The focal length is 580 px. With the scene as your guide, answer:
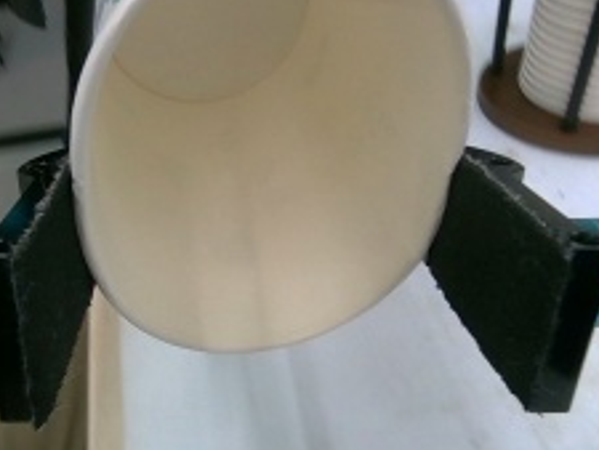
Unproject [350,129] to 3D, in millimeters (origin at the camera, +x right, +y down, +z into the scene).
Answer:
(11, -22, 133)

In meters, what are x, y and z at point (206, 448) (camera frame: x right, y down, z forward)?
(-0.034, 0.080, 0.206)

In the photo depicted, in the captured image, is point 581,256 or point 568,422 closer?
point 581,256

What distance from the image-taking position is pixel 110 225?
0.098m

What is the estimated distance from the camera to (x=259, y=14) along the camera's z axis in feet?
0.486

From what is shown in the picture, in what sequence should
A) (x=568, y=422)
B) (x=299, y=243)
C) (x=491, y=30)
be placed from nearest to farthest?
1. (x=299, y=243)
2. (x=568, y=422)
3. (x=491, y=30)

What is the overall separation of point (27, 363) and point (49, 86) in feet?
6.054

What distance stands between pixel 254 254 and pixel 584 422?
148 mm

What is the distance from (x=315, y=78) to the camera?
0.146 metres

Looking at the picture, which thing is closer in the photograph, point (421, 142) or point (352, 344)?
point (421, 142)

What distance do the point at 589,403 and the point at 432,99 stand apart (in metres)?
0.158

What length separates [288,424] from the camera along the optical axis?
21.2 centimetres

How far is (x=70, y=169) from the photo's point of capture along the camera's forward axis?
86 mm

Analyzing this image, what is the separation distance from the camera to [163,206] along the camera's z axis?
0.408 feet

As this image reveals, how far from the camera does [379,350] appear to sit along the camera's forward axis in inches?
9.22

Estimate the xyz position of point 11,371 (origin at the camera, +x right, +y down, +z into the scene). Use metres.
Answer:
(-0.039, 0.020, 0.074)

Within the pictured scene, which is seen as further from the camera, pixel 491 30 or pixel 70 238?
pixel 491 30

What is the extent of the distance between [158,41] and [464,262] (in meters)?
0.096

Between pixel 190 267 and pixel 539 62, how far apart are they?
0.269 meters

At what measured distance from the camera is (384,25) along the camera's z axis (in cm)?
10.9

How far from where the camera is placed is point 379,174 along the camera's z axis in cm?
12.3

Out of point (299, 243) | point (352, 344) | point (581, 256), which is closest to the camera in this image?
point (581, 256)

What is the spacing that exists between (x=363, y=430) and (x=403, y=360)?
33 millimetres
